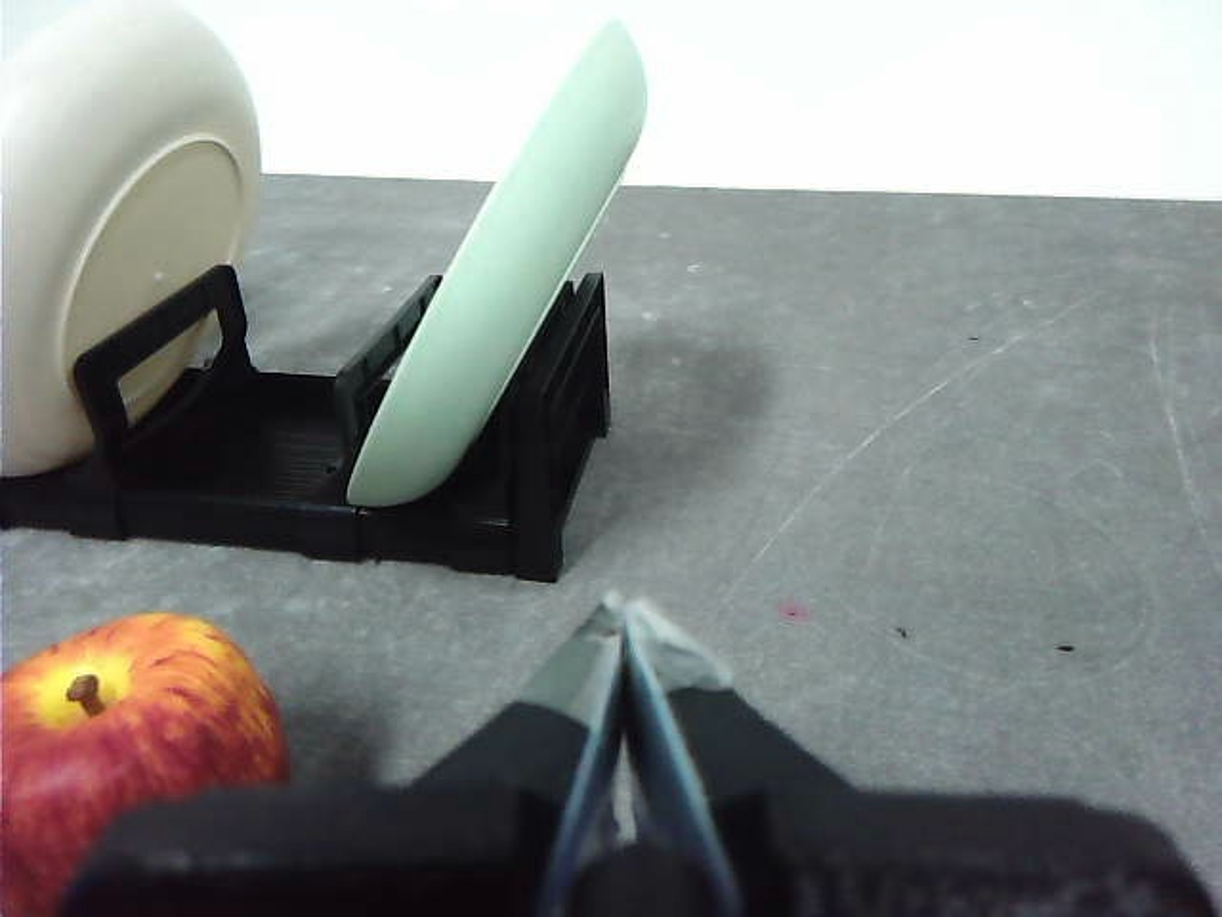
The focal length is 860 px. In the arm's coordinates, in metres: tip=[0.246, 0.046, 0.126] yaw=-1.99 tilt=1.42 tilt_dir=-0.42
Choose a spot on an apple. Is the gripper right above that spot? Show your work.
Apple: at (123, 753)
Where the gripper would land: below the image
Error right in the image ~ -0.105 m
Error up in the image ~ 0.024 m
Image right, in the arm's axes = (cos(yaw), sin(yaw)) = (cos(-1.99), sin(-1.99)) = (-0.407, -0.913)
Image up, in the arm's axes = (-sin(yaw), cos(yaw)) = (0.913, -0.407)
Move = error right * image right + error up * image up = -0.105 * (-0.407, -0.913) + 0.024 * (0.913, -0.407) = (0.065, 0.086) m
Target = tip + move = (0.246, 0.046) + (0.065, 0.086) = (0.311, 0.132) m
Distance to move = sqrt(0.065**2 + 0.086**2) = 0.108 m
Lined up (within 0.02 m)? 0.108 >= 0.02, so no
